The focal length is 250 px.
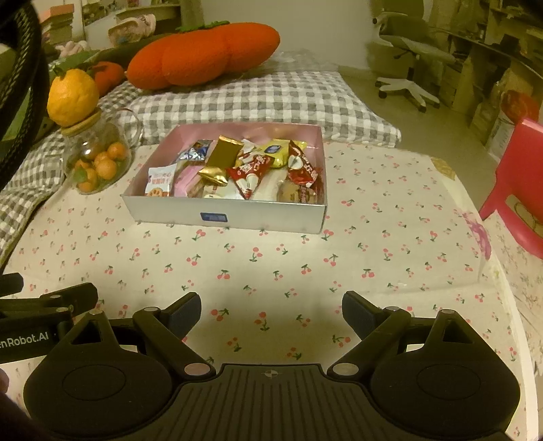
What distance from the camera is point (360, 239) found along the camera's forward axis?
0.936ft

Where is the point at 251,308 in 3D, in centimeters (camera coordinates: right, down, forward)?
(-1.9, 7.0, 23.2)

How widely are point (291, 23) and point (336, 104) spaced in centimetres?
184.5

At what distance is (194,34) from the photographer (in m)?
0.379

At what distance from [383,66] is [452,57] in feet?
2.266

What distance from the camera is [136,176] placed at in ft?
0.988

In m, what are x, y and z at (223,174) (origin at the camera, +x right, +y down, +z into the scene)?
(-0.064, -0.079, 0.323)

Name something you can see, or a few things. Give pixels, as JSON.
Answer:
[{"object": "red chair", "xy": [519, 200]}]

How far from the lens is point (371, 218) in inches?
12.09

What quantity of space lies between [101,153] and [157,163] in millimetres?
127

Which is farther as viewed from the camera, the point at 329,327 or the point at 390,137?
the point at 390,137

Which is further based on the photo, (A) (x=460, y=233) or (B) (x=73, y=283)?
(A) (x=460, y=233)

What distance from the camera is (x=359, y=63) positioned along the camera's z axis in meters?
1.722

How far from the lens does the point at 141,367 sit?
5.2 cm

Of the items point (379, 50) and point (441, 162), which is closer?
point (441, 162)

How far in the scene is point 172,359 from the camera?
0.060 metres

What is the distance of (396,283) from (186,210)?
250 millimetres

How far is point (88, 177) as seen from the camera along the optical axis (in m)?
0.341
